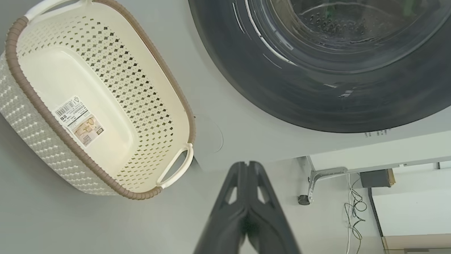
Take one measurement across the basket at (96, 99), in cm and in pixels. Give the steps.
Actual span: about 24.3 cm
Opposite edges: (33, 149), (157, 53)
Span in the image = sqrt((157 - 33)^2 + (149 - 53)^2) = 157 px
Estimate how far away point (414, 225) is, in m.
3.68
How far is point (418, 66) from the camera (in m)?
0.41
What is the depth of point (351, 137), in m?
0.53
